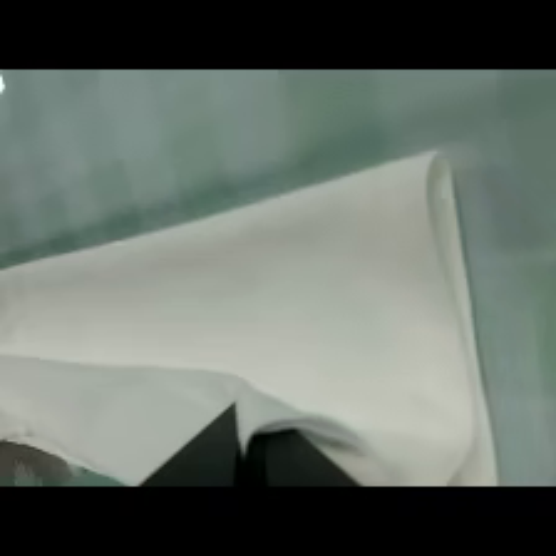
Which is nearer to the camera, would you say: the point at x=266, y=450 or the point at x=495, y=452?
The point at x=266, y=450.
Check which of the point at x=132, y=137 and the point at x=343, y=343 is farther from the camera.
The point at x=132, y=137.
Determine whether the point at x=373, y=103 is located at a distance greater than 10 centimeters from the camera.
Yes.
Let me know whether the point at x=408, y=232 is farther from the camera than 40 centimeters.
No.
